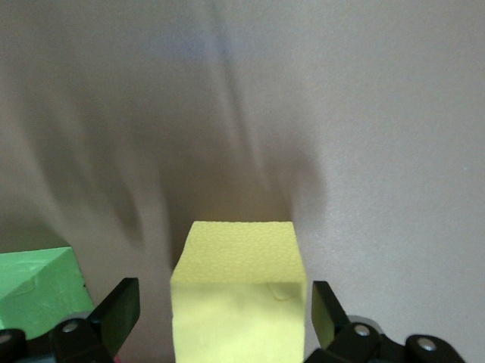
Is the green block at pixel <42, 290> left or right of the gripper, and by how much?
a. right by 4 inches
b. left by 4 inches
b. left by 4 inches
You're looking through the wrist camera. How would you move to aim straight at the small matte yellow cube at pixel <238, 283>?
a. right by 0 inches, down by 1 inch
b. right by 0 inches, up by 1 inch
b. right by 0 inches, up by 1 inch
